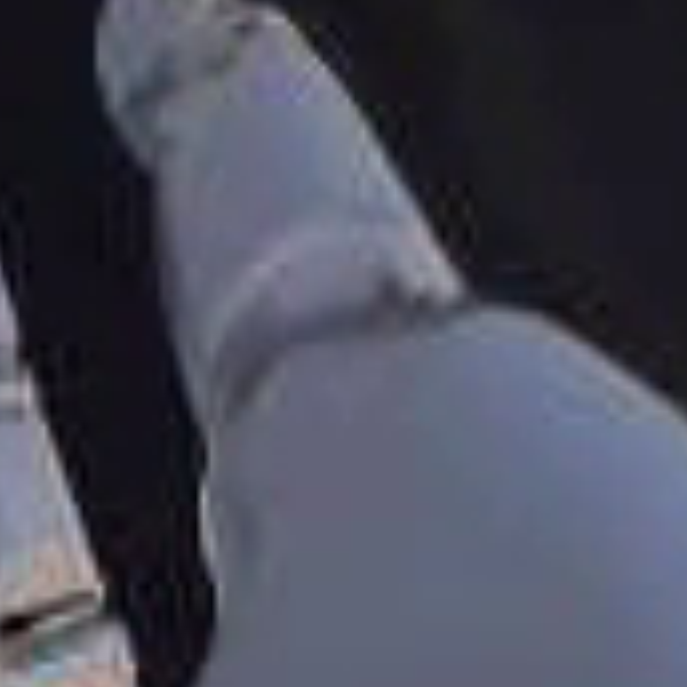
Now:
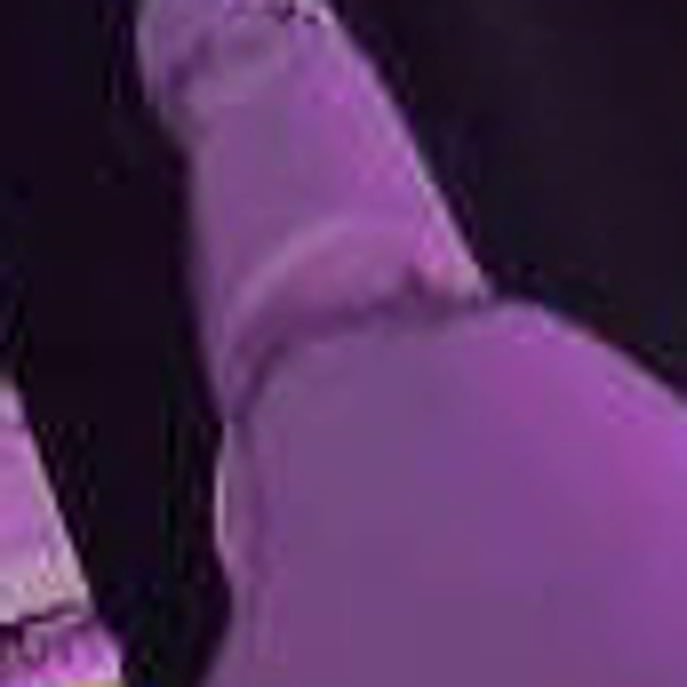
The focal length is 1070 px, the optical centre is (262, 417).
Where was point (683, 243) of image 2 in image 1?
[648, 241]
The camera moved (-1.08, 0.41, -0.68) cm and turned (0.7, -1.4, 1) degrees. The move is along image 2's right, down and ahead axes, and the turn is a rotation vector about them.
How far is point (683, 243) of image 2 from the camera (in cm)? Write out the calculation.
Match in image 1: (648, 241)
Lens distortion: too large to triangulate
Depth ≈ 70.6 cm
